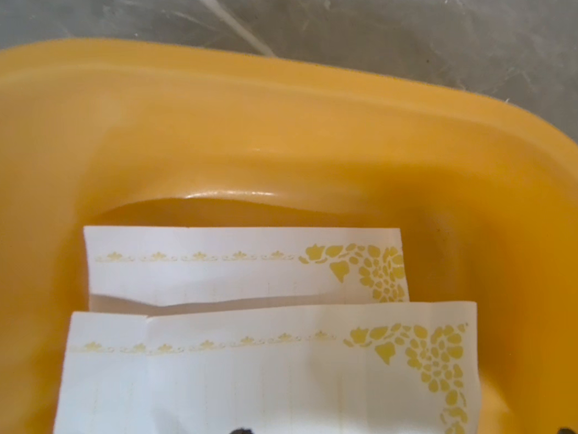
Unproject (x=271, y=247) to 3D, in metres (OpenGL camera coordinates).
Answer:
(-0.005, -0.010, -0.128)

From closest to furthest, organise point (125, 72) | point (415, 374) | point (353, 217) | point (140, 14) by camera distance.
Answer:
1. point (125, 72)
2. point (415, 374)
3. point (353, 217)
4. point (140, 14)

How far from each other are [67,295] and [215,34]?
9.7 cm

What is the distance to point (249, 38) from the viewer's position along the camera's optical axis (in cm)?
15.4

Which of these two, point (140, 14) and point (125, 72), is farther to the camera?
point (140, 14)

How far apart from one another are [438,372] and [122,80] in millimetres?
108

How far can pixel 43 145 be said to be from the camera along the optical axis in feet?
0.352

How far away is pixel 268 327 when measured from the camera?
0.123m

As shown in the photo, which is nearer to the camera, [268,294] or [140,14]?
[268,294]

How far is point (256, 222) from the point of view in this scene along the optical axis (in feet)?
0.447

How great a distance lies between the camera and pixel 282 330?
0.122 metres

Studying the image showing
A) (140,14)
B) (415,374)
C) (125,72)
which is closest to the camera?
(125,72)

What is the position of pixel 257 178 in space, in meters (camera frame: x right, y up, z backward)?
(-0.009, 0.012, -0.132)

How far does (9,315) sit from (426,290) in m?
0.121

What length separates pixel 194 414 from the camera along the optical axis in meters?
0.123

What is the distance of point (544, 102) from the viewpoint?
0.447 ft

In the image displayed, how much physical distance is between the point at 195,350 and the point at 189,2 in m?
0.117

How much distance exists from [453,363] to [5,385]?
0.126m

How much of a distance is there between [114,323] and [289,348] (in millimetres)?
53

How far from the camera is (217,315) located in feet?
0.412

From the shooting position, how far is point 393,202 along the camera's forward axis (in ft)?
0.422

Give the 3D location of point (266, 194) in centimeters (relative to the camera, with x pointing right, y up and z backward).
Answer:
(-0.6, 0.7, -13.6)
